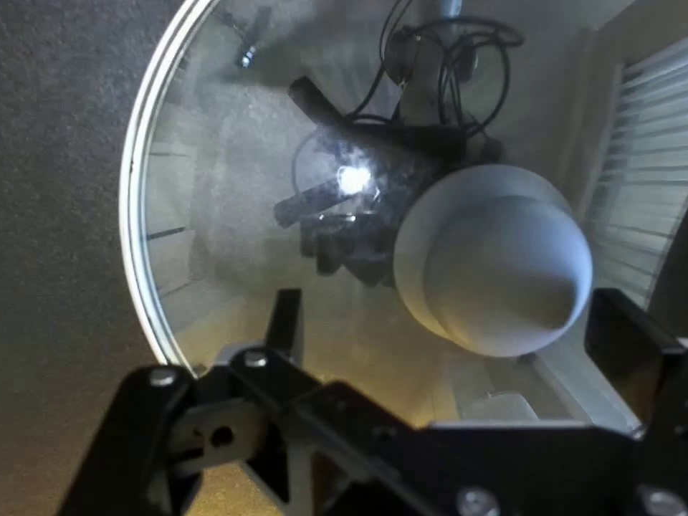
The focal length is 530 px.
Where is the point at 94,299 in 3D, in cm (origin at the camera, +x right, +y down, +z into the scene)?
(-10.3, 1.7, 21.9)

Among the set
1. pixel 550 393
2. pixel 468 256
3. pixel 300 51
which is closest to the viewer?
pixel 468 256

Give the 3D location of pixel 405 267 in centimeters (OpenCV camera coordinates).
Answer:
(2.1, 0.3, 17.9)

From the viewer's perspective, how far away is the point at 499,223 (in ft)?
0.53

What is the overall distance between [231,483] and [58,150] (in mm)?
161

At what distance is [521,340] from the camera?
6.46 inches

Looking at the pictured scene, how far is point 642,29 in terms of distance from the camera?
0.19 meters

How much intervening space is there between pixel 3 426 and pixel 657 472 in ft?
0.84

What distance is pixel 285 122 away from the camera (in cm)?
20.1

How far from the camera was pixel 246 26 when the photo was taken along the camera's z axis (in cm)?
18.9

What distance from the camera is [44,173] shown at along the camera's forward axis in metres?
0.20

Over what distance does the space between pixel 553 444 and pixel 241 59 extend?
0.16 m

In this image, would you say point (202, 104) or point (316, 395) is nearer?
point (316, 395)

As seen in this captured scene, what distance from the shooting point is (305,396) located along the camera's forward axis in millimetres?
96

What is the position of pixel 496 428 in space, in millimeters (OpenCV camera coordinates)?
(28, 31, 96)

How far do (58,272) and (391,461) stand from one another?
0.19 metres

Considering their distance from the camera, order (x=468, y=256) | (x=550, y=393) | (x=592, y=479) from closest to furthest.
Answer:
(x=592, y=479), (x=468, y=256), (x=550, y=393)

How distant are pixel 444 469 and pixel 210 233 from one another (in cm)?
15.6

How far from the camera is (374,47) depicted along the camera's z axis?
193 mm

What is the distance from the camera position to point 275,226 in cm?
21.2

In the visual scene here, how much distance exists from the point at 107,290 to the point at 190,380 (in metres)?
0.13

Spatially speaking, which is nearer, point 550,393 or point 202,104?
point 202,104

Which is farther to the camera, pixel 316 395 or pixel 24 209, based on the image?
pixel 24 209
